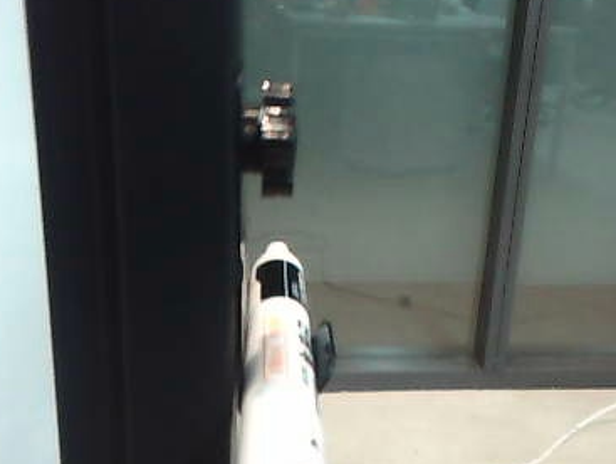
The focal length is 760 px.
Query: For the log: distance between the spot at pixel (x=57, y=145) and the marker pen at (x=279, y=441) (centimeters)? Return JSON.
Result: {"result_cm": 6.6}
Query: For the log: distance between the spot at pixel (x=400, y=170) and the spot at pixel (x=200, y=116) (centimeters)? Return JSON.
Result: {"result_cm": 160.9}
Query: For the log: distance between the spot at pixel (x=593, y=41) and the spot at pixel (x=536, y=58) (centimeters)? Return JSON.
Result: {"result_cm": 13.2}
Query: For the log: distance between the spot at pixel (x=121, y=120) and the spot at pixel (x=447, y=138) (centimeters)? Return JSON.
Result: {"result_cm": 161.6}
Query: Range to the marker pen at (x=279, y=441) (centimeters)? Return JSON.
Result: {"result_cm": 12.7}
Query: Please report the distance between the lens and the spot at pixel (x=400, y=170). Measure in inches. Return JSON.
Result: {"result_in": 67.7}
